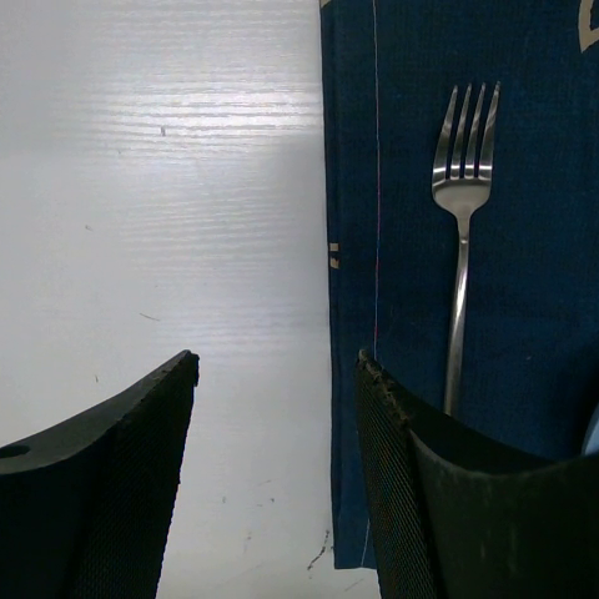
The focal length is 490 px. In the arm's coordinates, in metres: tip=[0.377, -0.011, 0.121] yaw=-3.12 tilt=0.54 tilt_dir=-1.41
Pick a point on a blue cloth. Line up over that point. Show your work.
Blue cloth: at (580, 275)
Spot straight below the gripper: (297, 264)
Error right in the image ≈ 0.138 m
Error up in the image ≈ 0.000 m
Image right, in the arm's axes = (cos(yaw), sin(yaw)) = (cos(-3.12), sin(-3.12)) = (-1.000, -0.022)
Image up, in the arm's axes = (-sin(yaw), cos(yaw)) = (0.022, -1.000)
Move = error right · image right + error up · image up = 0.138 · (-1.000, -0.022) + 0.000 · (0.022, -1.000) = (-0.138, -0.003) m
New position = tip + move = (0.377, -0.011) + (-0.138, -0.003) = (0.239, -0.014) m
Length of the move = √((-0.138)² + (-0.003)²) = 0.138 m
Lined up already (within 0.02 m)? 0.138 ≥ 0.02, so no
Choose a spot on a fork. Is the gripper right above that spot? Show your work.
Fork: at (461, 181)
Spot straight below the gripper: (297, 264)
Error right in the image ≈ 0.076 m
Error up in the image ≈ 0.043 m
Image right, in the arm's axes = (cos(yaw), sin(yaw)) = (cos(-3.12), sin(-3.12)) = (-1.000, -0.022)
Image up, in the arm's axes = (-sin(yaw), cos(yaw)) = (0.022, -1.000)
Move = error right · image right + error up · image up = 0.076 · (-1.000, -0.022) + 0.043 · (0.022, -1.000) = (-0.075, -0.045) m
New position = tip + move = (0.377, -0.011) + (-0.075, -0.045) = (0.302, -0.056) m
Length of the move = √((-0.075)² + (-0.045)²) = 0.087 m
Lined up (within 0.02 m)? 0.087 ≥ 0.02, so no
